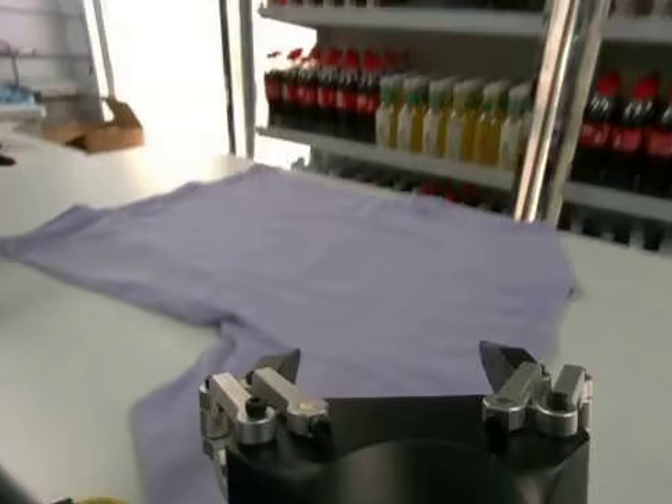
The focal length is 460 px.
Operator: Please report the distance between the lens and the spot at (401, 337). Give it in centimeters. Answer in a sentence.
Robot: It's roughly 32.3 cm from the lens.
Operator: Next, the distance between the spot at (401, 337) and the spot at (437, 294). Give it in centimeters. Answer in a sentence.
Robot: The distance is about 6.0 cm.
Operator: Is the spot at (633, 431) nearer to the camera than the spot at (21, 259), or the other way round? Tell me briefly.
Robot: The spot at (633, 431).
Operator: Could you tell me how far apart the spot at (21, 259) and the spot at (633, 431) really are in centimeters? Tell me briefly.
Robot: Straight line: 49.7 cm.
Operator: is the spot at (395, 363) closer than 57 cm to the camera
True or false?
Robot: True
